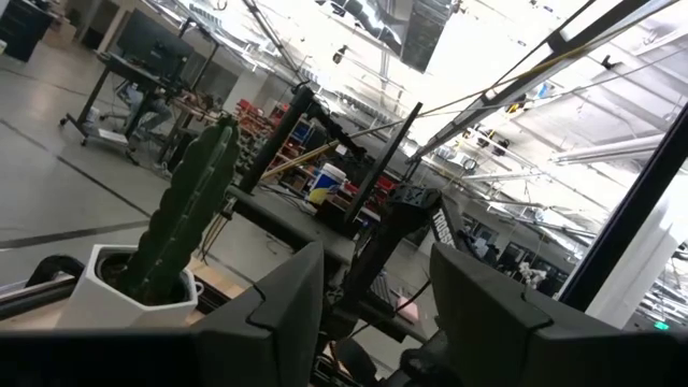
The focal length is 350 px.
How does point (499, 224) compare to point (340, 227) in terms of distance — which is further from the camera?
point (499, 224)

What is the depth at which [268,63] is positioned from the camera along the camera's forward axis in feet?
14.990

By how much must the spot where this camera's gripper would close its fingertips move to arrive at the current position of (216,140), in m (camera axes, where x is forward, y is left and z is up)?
(0.285, 0.159, 0.083)

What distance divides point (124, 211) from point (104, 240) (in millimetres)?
548

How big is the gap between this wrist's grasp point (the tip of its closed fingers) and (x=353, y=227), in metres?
1.231

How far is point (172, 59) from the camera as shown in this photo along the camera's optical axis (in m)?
3.725

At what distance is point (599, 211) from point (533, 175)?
0.778 metres

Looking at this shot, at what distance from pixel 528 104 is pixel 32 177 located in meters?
4.316

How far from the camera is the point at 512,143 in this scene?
425.5cm

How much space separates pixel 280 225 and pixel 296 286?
38.44 inches

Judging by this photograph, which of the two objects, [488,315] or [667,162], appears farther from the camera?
[667,162]

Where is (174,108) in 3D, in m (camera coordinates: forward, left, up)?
(3.975, 1.986, 1.017)

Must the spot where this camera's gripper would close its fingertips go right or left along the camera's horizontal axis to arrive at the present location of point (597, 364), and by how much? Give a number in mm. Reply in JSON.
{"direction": "right", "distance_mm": 22}

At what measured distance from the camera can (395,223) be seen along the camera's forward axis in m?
0.629

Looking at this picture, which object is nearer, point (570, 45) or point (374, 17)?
point (570, 45)

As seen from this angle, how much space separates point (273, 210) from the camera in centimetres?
108.2

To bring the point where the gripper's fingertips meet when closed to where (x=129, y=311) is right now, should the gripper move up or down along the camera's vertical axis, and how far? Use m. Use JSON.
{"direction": "down", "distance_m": 0.109}

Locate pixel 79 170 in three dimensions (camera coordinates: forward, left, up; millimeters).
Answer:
(2960, 2309, 225)

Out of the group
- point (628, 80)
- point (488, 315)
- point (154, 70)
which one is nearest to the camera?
point (488, 315)

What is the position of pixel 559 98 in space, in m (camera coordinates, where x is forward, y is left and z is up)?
(3.149, -1.935, 0.897)

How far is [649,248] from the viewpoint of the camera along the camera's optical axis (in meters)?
3.128

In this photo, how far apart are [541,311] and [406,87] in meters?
4.582

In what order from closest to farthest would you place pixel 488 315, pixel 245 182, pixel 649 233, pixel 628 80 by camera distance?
pixel 488 315 < pixel 245 182 < pixel 628 80 < pixel 649 233

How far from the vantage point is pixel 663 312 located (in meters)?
3.465

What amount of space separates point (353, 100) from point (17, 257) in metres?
3.660

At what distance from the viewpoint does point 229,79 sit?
179.74 inches

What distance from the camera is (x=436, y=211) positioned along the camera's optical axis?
54.0cm
